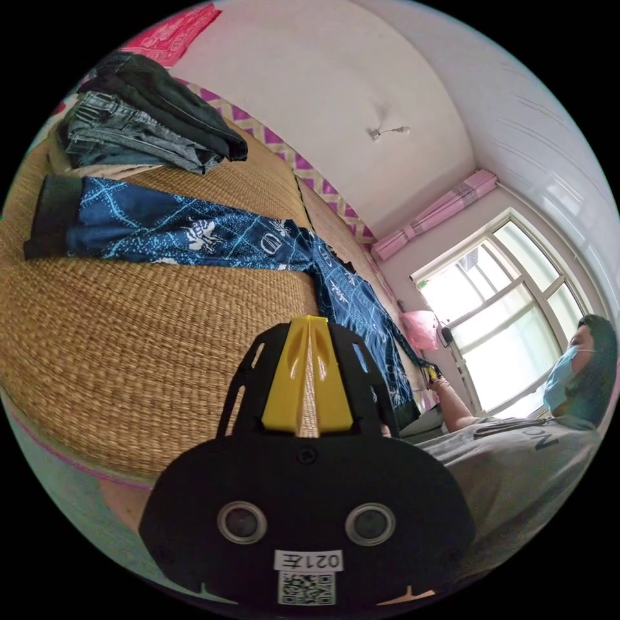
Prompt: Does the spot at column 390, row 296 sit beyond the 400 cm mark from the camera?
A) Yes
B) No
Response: B

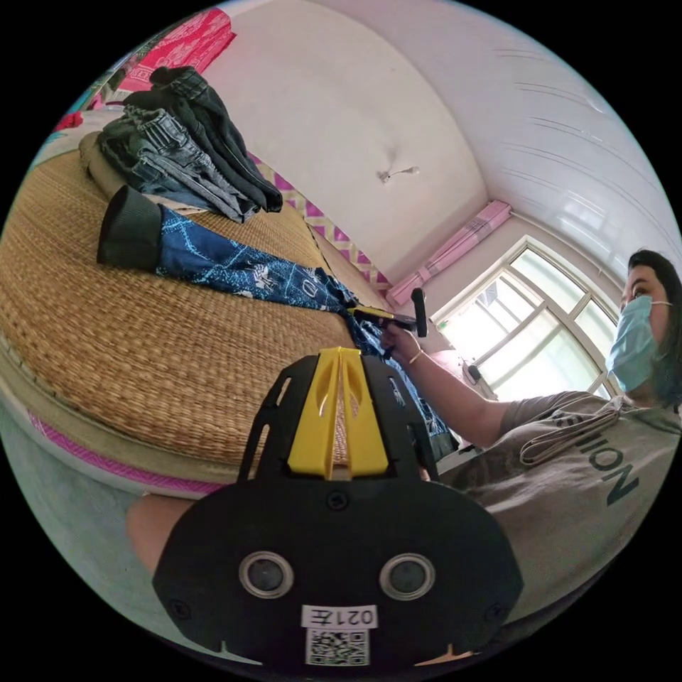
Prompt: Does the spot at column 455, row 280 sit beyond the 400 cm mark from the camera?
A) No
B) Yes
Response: A

